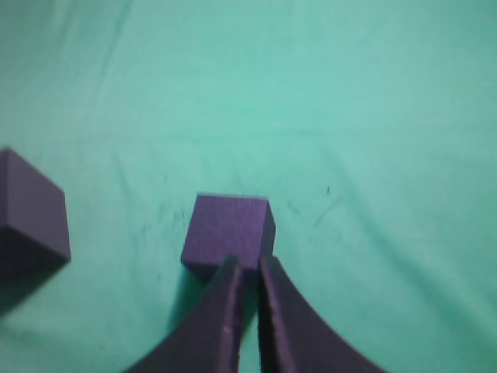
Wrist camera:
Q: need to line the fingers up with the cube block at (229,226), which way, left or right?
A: left
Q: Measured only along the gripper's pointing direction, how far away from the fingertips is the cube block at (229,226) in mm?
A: 138 mm
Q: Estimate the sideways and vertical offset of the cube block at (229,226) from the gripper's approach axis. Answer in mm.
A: 10 mm left, 78 mm down
